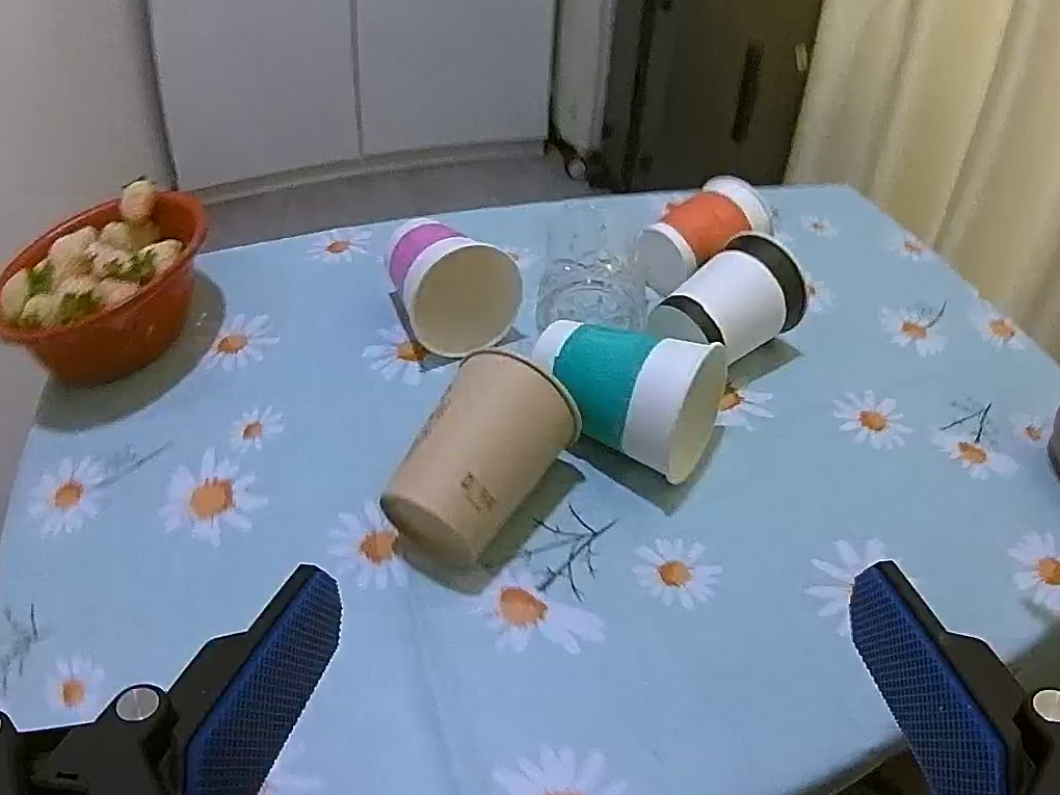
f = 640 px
<question>Pretend the robot grabs the teal-banded cup seen at (635, 397) and brings it to the pink-banded cup seen at (453, 293). Does the gripper carry it left or right in the frame?</question>
<answer>left</answer>
<question>The black-banded cup seen at (736, 303) stays where it is. Does the brown cup seen at (479, 459) need to move up or down in the image to get there?</question>
<answer>up</answer>
<question>In the image, does the brown cup seen at (479, 459) appear up or down from the orange-banded cup seen at (705, 226)?</question>
<answer>down</answer>
